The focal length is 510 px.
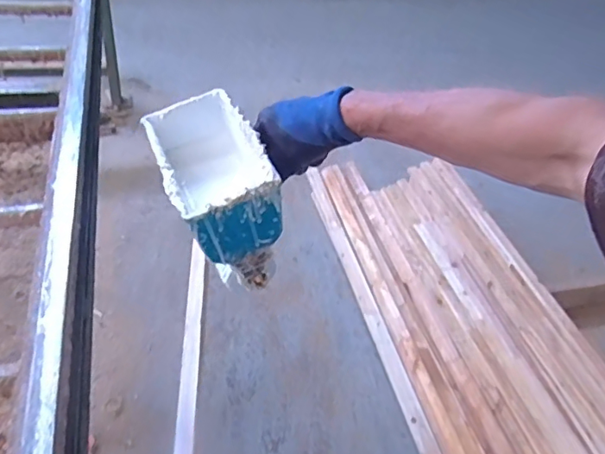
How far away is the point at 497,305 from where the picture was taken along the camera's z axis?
172.6cm

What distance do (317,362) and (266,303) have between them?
0.29 metres

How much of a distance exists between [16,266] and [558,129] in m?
1.77

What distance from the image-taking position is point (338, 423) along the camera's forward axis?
147.7 cm

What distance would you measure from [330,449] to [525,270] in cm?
95.4

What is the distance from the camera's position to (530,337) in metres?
1.62

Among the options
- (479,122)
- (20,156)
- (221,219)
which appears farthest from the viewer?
(20,156)

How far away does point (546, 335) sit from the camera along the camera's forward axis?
63.03 inches

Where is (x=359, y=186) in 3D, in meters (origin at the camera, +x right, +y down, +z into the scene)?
(0.252, -0.181, 2.277)

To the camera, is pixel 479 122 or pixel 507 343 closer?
pixel 479 122

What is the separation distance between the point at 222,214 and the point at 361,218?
5.391 feet

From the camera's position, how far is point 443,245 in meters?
1.96

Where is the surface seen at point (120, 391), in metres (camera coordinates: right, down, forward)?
(-0.525, 0.474, 1.484)

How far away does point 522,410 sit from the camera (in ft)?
4.85

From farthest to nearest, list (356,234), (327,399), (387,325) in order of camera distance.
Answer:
1. (356,234)
2. (387,325)
3. (327,399)

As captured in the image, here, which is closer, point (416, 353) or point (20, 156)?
point (416, 353)

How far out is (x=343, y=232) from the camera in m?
2.03

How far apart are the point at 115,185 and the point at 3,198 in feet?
1.40

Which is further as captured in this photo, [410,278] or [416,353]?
[410,278]

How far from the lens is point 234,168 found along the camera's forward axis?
59.7 cm

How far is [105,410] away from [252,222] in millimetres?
1153

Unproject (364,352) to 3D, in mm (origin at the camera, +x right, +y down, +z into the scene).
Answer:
(199, 403, 1651)

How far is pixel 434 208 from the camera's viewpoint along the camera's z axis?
2107 mm
